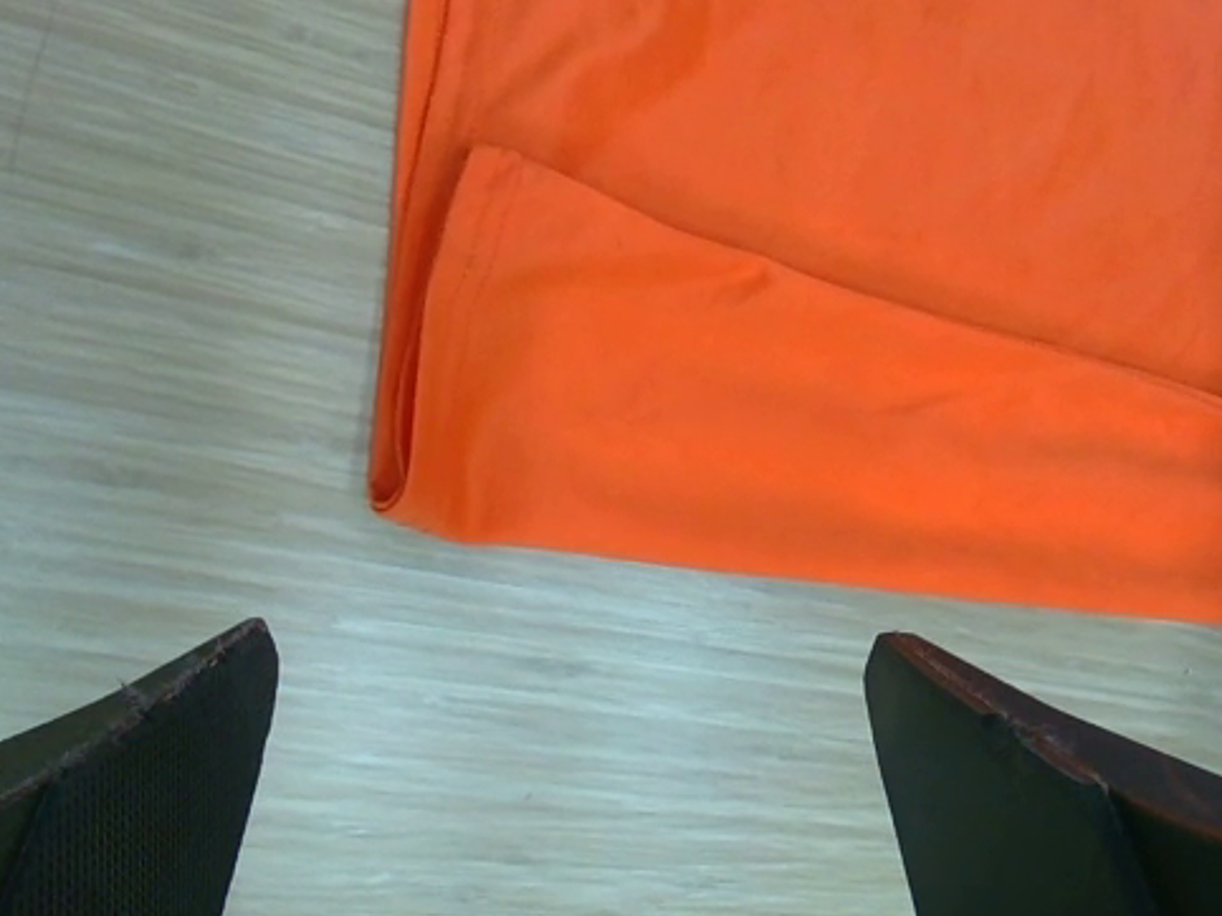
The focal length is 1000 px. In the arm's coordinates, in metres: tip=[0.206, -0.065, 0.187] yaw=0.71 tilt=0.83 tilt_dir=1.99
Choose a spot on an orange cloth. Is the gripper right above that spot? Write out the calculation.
Orange cloth: pixel (957, 254)
Where the gripper would land: (418, 536)
Offset right in the picture ≈ 0.196 m
Offset up in the picture ≈ 0.098 m
Picture right, in the arm's axes = (cos(yaw), sin(yaw)) = (cos(0.71), sin(0.71)) = (0.758, 0.652)
Picture up, in the arm's axes = (-sin(yaw), cos(yaw)) = (-0.652, 0.758)
Move = offset right × picture right + offset up × picture up = 0.196 × (0.758, 0.652) + 0.098 × (-0.652, 0.758) = (0.085, 0.202) m
Target = tip + move = (0.206, -0.065) + (0.085, 0.202) = (0.291, 0.137) m
Distance to move = √(0.085² + 0.202²) = 0.219 m
Lined up (within 0.02 m)? 0.219 ≥ 0.02, so no
